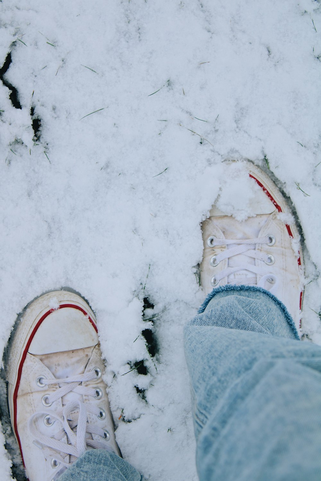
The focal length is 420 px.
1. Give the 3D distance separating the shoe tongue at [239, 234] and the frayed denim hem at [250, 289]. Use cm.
7.6 cm
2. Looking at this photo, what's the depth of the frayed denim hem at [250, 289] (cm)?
39.3 cm
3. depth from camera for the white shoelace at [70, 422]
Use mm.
435 mm
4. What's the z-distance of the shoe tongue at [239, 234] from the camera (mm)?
448 mm
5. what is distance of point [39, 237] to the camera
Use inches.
17.6 in
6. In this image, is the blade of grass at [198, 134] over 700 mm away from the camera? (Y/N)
N
